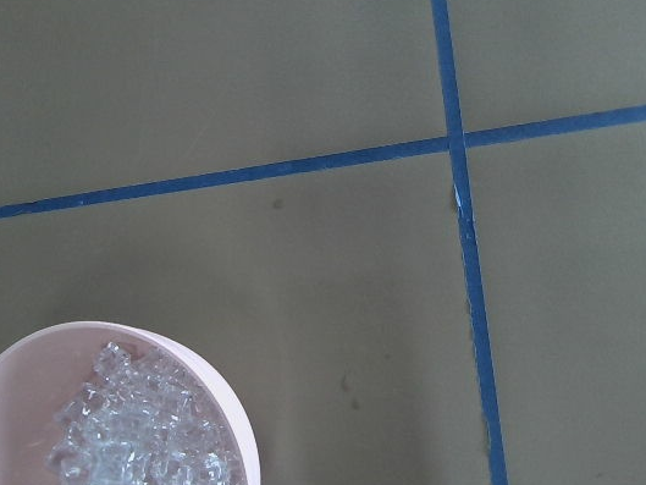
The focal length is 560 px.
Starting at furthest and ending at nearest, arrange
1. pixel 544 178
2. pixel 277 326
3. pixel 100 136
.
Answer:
pixel 100 136 > pixel 277 326 > pixel 544 178

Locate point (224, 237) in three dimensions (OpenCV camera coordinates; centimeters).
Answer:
(-7.4, -0.4, 41.8)

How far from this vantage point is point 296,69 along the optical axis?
0.413 metres

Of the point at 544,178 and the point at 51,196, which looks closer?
the point at 544,178

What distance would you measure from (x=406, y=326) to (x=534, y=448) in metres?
0.110

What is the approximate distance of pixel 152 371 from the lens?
378 millimetres

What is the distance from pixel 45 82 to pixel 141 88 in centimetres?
8.8

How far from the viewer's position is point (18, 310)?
453mm

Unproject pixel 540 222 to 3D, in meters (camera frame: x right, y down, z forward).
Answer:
(0.142, -0.013, 0.374)

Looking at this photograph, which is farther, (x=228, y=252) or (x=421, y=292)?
(x=228, y=252)

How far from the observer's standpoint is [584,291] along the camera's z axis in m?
0.367

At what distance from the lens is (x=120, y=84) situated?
44.3cm

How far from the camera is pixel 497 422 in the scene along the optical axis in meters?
0.373

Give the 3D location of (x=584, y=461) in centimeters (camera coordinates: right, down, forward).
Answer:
(16.4, 13.8, 36.2)

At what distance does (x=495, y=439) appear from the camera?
0.373m

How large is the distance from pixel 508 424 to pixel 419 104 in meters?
0.222

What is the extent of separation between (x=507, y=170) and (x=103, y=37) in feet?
1.082

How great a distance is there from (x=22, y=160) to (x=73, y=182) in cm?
5.3

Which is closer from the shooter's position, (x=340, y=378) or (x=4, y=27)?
(x=340, y=378)

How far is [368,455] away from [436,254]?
0.474 ft

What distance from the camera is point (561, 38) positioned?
0.377 metres

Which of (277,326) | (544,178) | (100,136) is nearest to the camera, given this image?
(544,178)

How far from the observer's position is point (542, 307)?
0.371 meters
